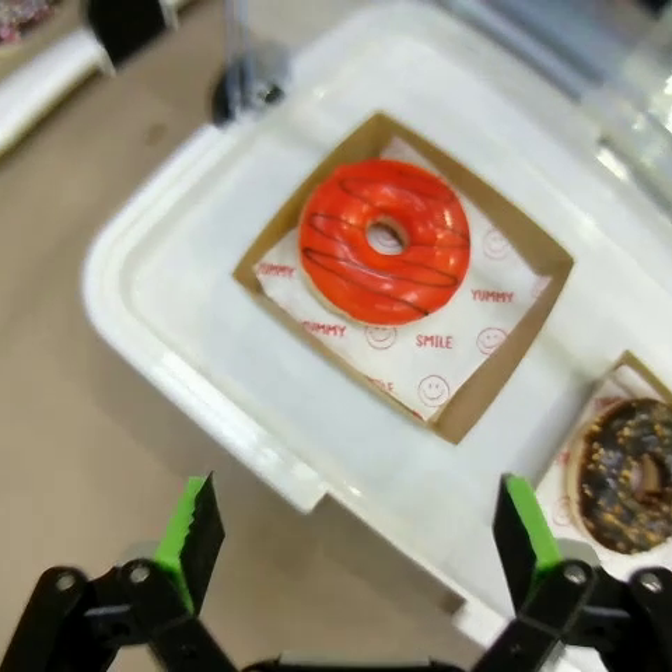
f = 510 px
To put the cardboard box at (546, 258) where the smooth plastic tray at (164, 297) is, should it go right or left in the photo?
left

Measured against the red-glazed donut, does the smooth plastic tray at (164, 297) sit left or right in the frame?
left

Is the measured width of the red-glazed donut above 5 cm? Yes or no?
yes

